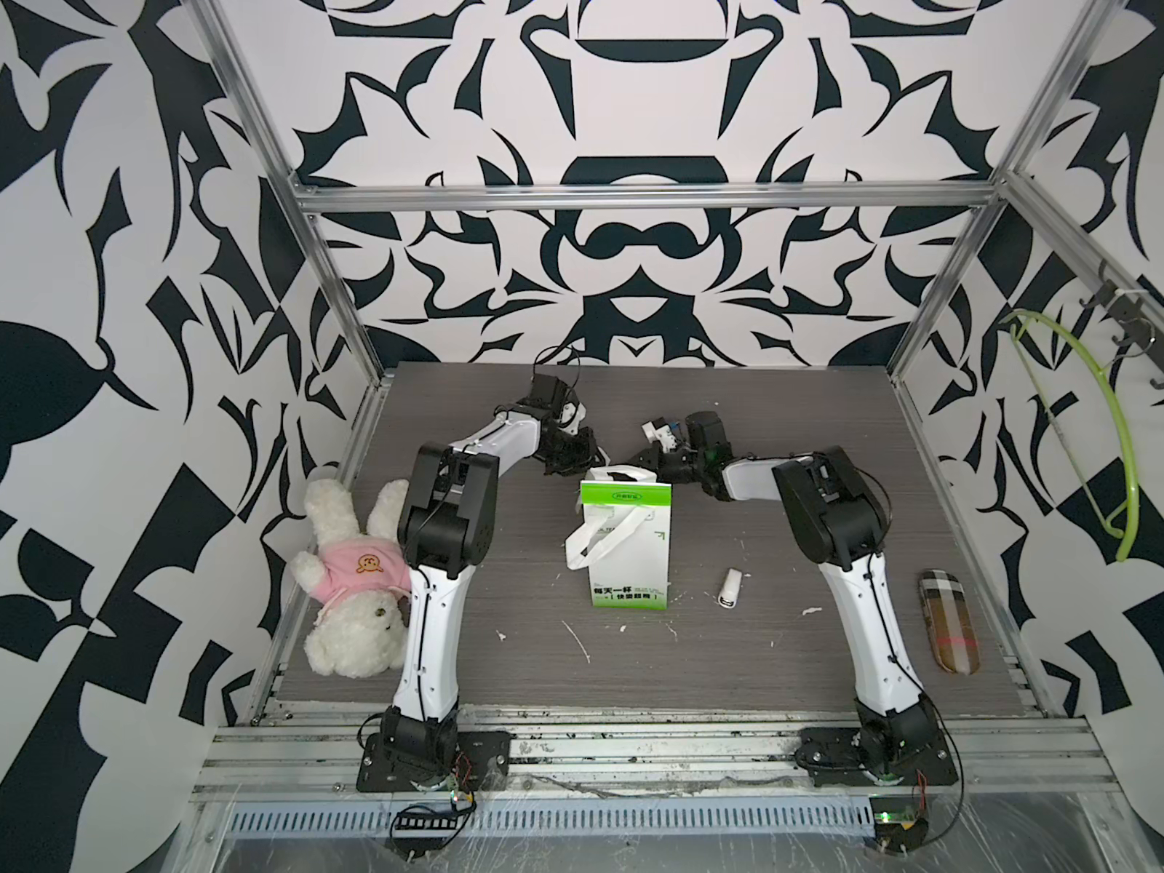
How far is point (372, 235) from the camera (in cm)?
101.3
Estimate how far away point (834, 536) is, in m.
0.635
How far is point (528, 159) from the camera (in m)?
0.913
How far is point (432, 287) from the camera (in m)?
1.110
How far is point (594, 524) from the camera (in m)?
0.701
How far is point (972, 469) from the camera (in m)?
1.027
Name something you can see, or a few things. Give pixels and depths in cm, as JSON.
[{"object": "small white stapler", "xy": [726, 599], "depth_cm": 88.7}, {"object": "aluminium frame", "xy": [999, 194], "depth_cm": 92.2}, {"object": "plaid glasses case", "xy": [949, 615], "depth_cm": 85.1}]
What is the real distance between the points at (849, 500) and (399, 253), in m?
0.889
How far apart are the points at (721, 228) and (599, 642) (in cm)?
75.2
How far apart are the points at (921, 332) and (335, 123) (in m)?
1.158
